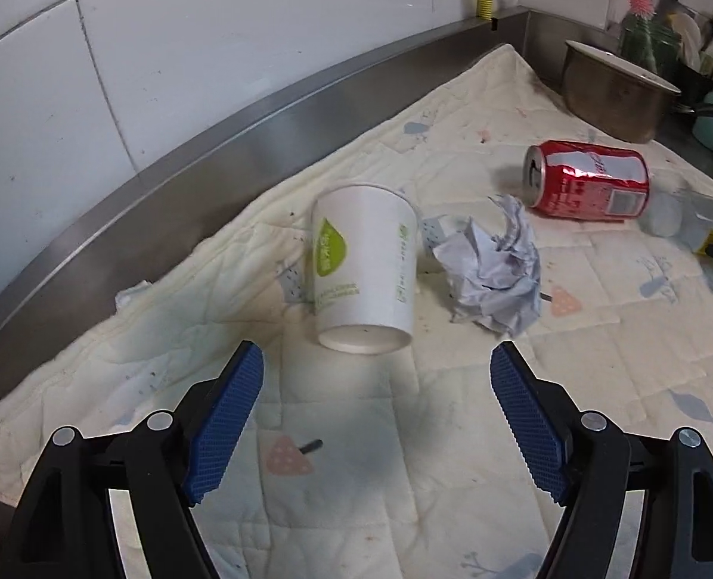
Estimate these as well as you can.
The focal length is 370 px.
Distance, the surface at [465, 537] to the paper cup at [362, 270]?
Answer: The distance is about 0.153 m.
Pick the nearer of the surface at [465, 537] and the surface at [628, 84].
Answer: Looks like the surface at [465, 537].
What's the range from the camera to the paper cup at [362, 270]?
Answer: It's about 0.188 m away.
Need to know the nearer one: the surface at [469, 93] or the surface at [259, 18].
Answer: The surface at [259, 18] is nearer the lens.
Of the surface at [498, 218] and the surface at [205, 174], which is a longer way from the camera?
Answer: I think the surface at [498, 218].
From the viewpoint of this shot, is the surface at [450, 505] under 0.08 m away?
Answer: no
